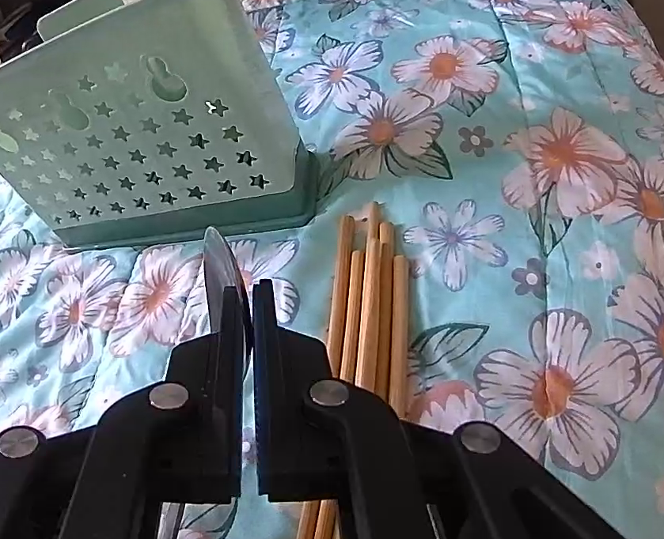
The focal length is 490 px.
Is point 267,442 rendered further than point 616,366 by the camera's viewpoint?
No

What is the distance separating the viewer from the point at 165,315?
0.247 m

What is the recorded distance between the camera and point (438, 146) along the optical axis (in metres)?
0.245

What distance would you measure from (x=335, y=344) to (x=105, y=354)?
0.133 metres

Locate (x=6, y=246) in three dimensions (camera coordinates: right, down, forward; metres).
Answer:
(-0.250, -0.009, 0.317)

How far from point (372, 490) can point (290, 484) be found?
15mm

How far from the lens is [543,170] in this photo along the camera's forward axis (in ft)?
0.707

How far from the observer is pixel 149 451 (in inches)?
2.71

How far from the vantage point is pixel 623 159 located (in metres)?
0.200

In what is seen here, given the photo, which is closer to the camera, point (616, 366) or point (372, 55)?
point (616, 366)

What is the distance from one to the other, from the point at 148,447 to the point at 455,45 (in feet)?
0.963

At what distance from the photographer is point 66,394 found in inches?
9.54

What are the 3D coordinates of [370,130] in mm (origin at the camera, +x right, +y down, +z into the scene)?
(23, -78, 269)

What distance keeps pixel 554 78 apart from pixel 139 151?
23.5 cm

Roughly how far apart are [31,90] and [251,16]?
251 millimetres

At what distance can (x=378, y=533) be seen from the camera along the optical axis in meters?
0.058

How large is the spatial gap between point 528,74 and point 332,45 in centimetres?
15.2

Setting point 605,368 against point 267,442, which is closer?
point 267,442

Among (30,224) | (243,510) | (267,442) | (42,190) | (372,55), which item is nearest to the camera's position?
(267,442)

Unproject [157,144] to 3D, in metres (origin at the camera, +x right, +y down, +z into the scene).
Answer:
(-0.086, -0.062, 0.226)

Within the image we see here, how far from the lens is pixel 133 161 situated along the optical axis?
237mm

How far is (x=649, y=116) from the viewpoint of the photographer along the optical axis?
211mm

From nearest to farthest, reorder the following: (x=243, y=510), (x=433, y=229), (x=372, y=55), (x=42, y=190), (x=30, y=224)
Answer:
(x=243, y=510)
(x=433, y=229)
(x=42, y=190)
(x=372, y=55)
(x=30, y=224)
